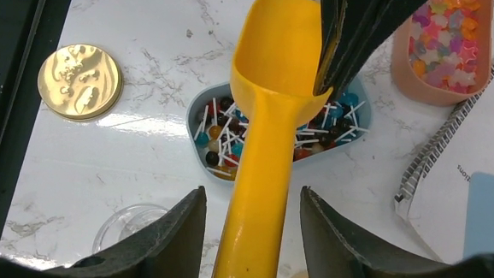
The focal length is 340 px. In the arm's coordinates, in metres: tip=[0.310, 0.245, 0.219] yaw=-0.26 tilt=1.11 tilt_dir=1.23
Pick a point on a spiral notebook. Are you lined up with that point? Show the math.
Spiral notebook: pixel (484, 137)
Spot straight below the gripper: (253, 202)
Gap right in the picture ≈ 0.303 m
Gap up in the picture ≈ 0.096 m
Picture right, in the arm's axes = (cos(yaw), sin(yaw)) = (cos(-0.26), sin(-0.26)) = (0.966, -0.257)
Picture up, in the arm's axes = (-sin(yaw), cos(yaw)) = (0.257, 0.966)
Move = gap right × picture right + gap up × picture up = 0.303 × (0.966, -0.257) + 0.096 × (0.257, 0.966) = (0.317, 0.015) m
New position = tip + move = (0.310, 0.245) + (0.317, 0.015) = (0.627, 0.260) m
Distance to move = √(0.317² + 0.015²) = 0.317 m
Lined up (within 0.02 m)? 0.317 ≥ 0.02, so no
